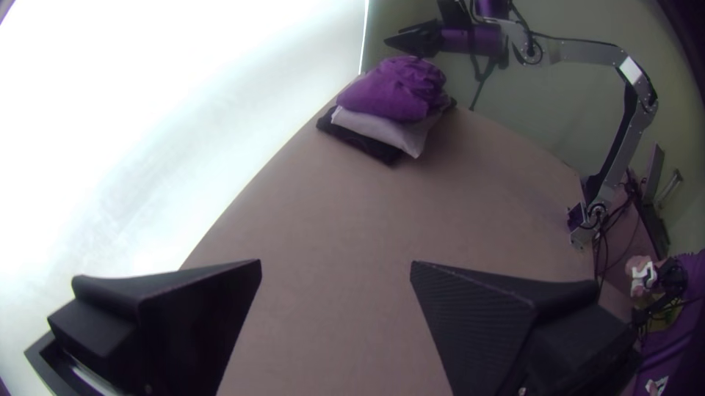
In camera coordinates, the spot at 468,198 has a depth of 42.4 cm.
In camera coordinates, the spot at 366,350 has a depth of 27.9 cm.
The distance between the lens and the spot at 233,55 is 39.3 cm.
